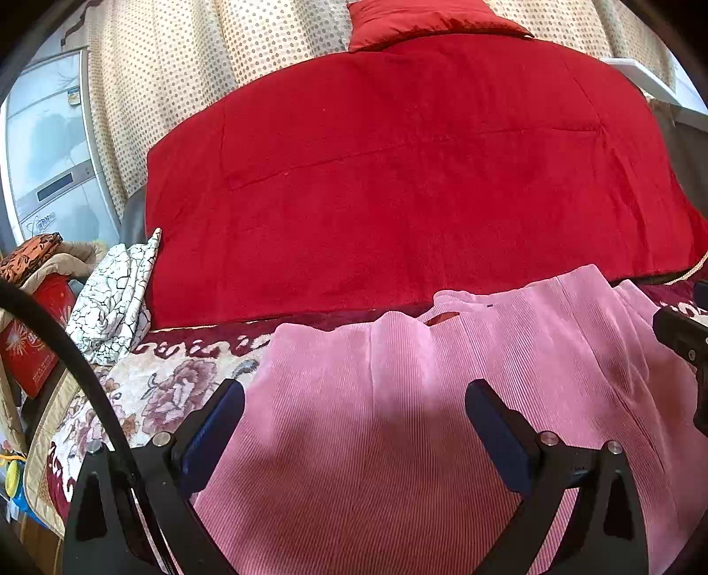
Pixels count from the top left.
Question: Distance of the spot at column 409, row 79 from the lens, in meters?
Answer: Depth: 0.345 m.

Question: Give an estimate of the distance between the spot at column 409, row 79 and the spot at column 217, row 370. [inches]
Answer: Close to 21.6 in.

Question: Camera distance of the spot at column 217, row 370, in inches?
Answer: It's 12.2 in away.

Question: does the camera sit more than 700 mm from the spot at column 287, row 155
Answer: No

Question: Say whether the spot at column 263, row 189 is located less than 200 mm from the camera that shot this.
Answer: No

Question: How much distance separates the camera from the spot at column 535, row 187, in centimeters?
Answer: Looks like 30.5 cm.

